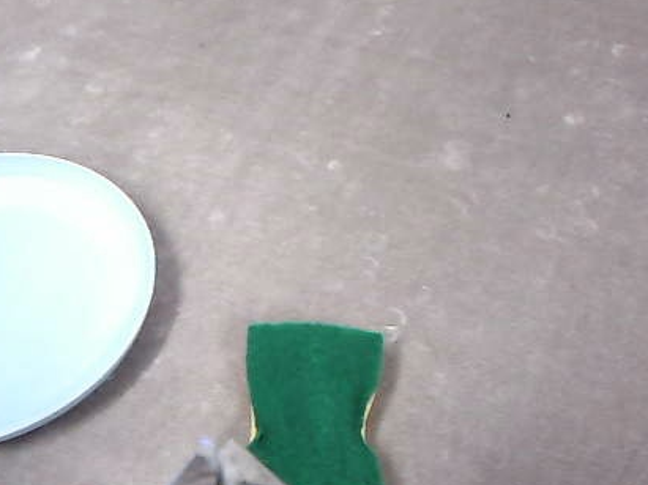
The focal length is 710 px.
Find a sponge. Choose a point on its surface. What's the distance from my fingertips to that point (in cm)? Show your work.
Where the fingertips would meet: pixel (219, 465), depth ≈ 13.4 cm
Sponge: pixel (311, 370), depth ≈ 33.4 cm
Forward = object depth - fingertip depth = 33.4 - 13.4 = 20.0 cm
Right of the fingertips ≈ 4.3 cm
Down from the fingertips ≈ -0.6 cm
Distance = √(forward² + right² + down²) = √(20.0² + 4.3² + (-0.6)²) = 20.5 cm
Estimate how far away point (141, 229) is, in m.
0.401
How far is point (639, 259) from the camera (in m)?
0.399
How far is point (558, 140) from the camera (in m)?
0.452
